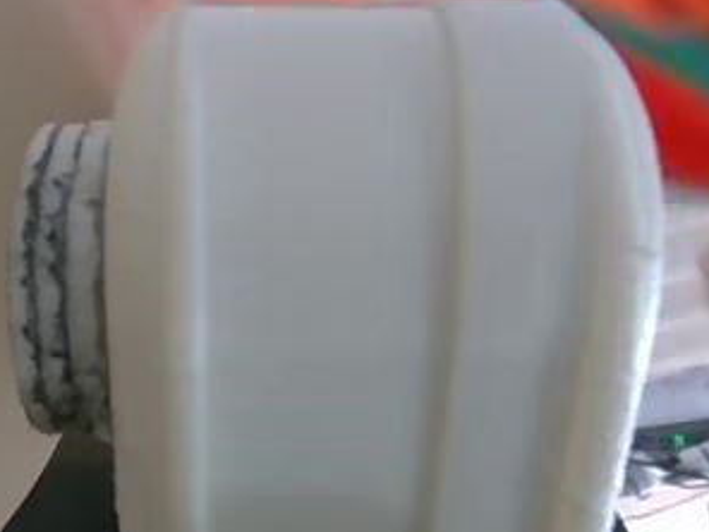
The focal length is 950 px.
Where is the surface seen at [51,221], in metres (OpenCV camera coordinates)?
(-0.020, -0.003, 0.062)

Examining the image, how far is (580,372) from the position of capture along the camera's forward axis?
0.058m

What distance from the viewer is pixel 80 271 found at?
6.1cm

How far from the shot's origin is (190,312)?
0.055 m

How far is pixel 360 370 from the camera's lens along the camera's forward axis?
5.6 centimetres

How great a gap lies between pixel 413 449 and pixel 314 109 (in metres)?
0.021

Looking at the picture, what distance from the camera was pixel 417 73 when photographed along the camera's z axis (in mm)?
60

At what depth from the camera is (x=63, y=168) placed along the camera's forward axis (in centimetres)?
6.4

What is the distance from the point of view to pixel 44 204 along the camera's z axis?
0.062m

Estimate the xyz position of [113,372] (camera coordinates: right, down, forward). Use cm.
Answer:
(-1.5, 0.7, 5.7)

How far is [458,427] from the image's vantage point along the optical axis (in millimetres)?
57

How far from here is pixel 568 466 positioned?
0.058m

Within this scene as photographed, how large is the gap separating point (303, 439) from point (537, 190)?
0.020 metres

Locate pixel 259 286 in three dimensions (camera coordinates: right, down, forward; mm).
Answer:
(-6, 1, 56)

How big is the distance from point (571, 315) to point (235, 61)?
0.025m

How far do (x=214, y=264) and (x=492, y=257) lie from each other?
0.016 meters
